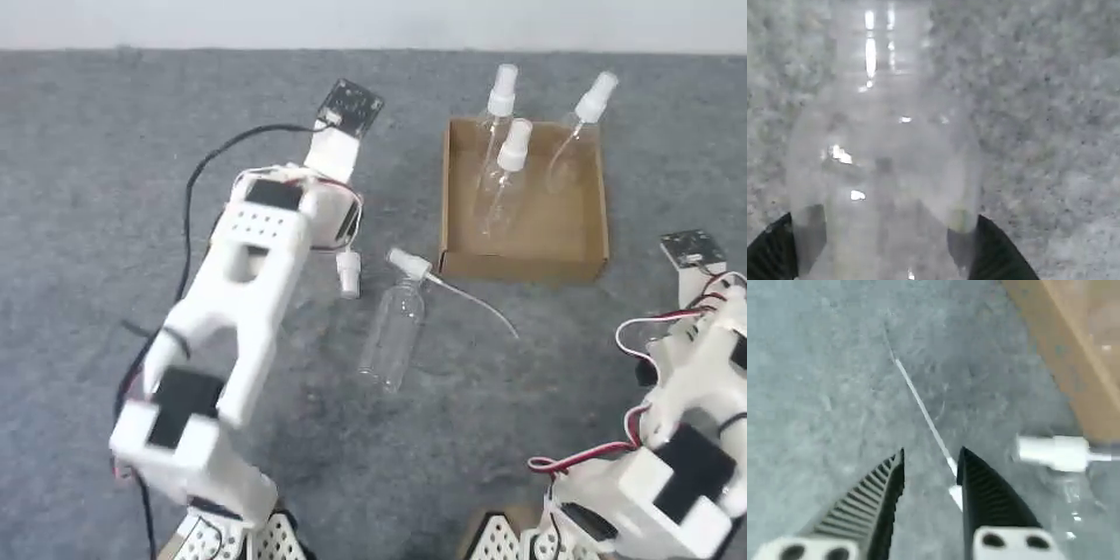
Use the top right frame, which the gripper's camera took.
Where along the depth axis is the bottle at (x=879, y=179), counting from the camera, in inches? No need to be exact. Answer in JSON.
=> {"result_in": 5}
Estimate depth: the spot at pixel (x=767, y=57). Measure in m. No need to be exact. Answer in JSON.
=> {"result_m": 0.12}
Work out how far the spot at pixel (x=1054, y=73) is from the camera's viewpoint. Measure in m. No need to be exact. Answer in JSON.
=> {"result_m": 0.13}
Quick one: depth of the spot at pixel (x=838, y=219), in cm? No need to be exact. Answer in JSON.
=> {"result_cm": 13}
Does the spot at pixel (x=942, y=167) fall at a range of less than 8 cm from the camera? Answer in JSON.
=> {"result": false}
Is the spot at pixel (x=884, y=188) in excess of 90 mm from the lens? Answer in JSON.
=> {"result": true}
